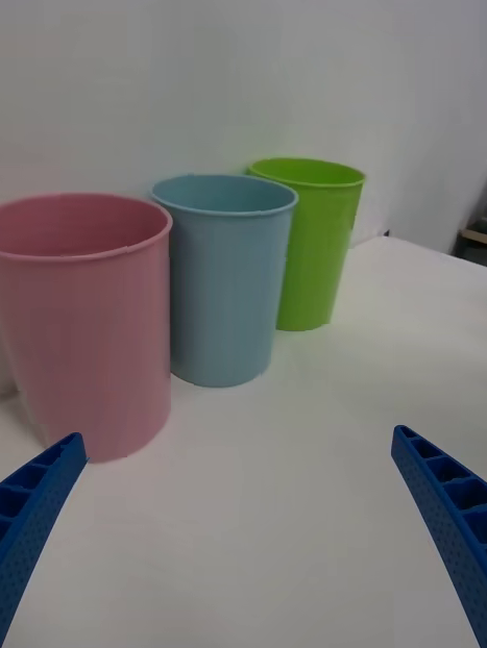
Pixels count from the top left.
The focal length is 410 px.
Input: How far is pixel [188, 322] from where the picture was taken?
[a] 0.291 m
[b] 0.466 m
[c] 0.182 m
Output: b
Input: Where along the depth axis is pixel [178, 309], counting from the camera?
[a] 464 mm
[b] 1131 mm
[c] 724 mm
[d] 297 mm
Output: a
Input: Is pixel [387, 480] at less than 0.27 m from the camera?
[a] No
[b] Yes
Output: a
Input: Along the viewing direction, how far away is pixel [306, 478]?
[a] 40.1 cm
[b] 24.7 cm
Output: a
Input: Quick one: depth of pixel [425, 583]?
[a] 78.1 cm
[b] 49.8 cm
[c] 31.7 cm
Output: c
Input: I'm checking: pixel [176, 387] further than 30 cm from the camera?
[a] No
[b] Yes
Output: b
